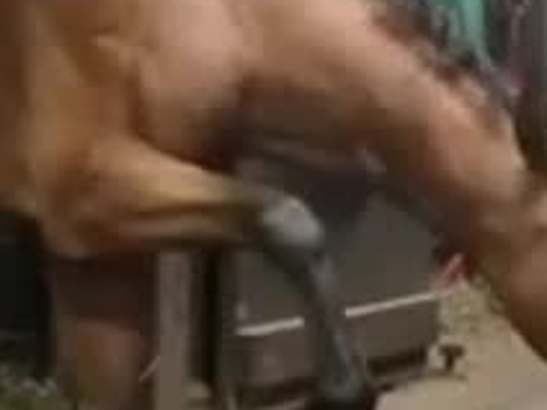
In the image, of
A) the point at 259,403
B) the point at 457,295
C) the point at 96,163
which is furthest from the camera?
the point at 457,295

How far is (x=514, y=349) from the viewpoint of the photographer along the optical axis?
7.24 m

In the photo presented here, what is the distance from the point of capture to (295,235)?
4.67m

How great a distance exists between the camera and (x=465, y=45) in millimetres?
4943

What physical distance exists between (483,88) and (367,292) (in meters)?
1.36

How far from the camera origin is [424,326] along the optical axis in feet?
21.3

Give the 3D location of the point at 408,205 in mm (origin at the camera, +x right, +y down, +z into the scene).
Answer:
(223, 0, 4991)

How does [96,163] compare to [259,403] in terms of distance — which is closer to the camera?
[96,163]

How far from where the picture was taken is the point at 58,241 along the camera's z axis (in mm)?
4854

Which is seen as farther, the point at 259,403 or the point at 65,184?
the point at 259,403

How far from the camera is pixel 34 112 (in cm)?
484

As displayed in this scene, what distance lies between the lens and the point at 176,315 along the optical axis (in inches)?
209

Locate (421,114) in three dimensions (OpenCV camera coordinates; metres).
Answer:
(0.24, -0.14, 4.87)

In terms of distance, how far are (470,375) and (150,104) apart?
6.97ft

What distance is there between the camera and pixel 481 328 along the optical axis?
24.2ft

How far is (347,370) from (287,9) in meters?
0.64

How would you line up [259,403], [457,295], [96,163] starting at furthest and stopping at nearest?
1. [457,295]
2. [259,403]
3. [96,163]

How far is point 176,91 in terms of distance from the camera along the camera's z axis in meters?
4.77

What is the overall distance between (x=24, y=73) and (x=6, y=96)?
0.20 feet

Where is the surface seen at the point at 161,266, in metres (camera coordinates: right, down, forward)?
(-0.19, 0.11, 5.19)

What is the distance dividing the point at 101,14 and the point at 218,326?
953 mm

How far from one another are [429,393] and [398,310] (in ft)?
0.64
